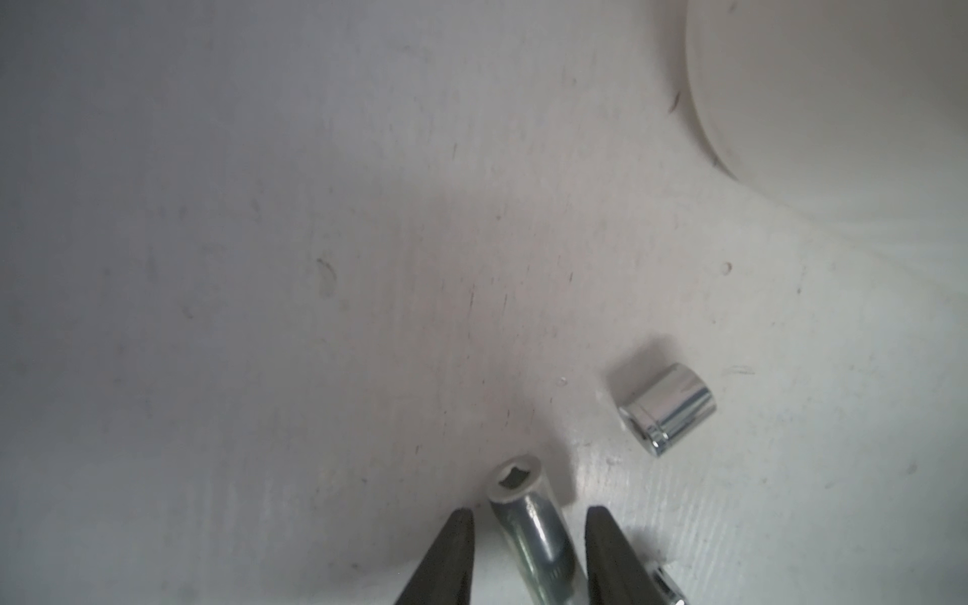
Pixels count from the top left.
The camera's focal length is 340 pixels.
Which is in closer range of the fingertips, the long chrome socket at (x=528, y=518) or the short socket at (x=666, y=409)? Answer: the long chrome socket
